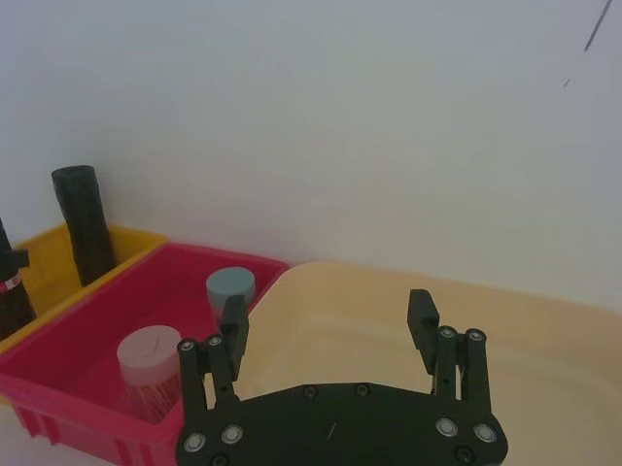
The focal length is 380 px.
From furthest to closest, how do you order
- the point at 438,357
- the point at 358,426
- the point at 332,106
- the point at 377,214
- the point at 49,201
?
the point at 49,201 → the point at 377,214 → the point at 332,106 → the point at 438,357 → the point at 358,426

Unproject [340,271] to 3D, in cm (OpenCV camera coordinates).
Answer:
(3.1, 4.3, 42.9)

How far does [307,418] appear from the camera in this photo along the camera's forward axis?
107mm

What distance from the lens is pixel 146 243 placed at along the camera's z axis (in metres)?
0.506

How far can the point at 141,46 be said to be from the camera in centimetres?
40.8

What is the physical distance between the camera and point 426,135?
354 millimetres

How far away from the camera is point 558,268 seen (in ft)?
1.198

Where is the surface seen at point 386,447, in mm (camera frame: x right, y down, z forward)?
(19, 56, 99)

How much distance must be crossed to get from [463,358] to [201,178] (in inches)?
15.05

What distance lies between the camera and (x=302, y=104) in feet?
1.245

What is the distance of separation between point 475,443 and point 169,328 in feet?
0.901

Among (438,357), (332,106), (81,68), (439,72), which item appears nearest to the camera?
(438,357)

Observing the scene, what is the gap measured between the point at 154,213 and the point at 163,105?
14.6 cm

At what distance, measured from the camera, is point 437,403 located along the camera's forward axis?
11.0cm

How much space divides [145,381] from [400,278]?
0.263m

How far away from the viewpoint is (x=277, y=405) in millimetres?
111

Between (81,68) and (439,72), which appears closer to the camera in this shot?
(439,72)

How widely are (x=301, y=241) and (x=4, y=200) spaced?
494 mm

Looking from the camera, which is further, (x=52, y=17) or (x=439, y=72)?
(x=52, y=17)

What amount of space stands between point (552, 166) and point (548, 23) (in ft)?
0.373

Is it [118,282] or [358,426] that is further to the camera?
[118,282]

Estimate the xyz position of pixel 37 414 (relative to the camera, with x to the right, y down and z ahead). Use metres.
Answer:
(-0.203, 0.134, 0.279)

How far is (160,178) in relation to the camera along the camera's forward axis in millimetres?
476
